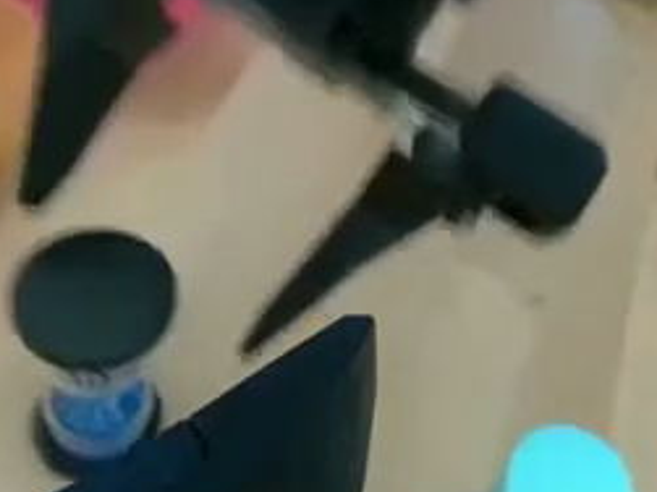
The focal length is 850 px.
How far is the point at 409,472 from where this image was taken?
0.353 metres

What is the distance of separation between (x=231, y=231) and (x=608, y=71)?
27.5 centimetres

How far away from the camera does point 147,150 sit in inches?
16.34

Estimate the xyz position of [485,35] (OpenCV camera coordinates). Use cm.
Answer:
(9.8, -13.1, 51.5)

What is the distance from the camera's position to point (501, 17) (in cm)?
52.8

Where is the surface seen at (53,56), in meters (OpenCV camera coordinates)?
(-0.073, -0.051, 0.240)

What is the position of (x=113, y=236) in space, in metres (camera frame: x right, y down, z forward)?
(-0.064, -0.003, 0.274)

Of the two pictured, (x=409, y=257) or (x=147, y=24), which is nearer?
(x=147, y=24)

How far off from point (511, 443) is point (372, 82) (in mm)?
198

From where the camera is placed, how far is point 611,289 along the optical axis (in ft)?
1.400

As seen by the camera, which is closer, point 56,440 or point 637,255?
point 56,440

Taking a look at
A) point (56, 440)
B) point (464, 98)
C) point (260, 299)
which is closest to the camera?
point (464, 98)

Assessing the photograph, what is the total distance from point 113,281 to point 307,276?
0.064m

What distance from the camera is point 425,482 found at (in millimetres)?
352

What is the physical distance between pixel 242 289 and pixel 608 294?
186 millimetres

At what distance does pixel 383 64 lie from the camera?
23.9 centimetres

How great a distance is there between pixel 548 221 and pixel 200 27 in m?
0.307

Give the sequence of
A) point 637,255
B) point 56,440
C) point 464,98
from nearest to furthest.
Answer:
point 464,98 < point 56,440 < point 637,255

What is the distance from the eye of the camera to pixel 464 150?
0.699ft

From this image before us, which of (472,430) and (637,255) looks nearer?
(472,430)

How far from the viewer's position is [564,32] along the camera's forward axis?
1.751ft

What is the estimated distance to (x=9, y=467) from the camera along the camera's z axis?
32.7cm
